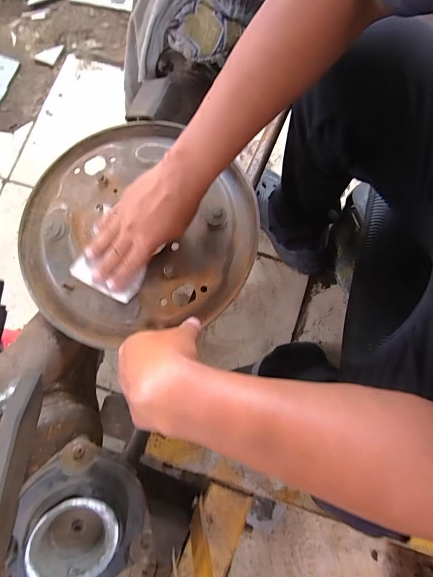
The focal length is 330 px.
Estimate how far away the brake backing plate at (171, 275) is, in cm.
41.7
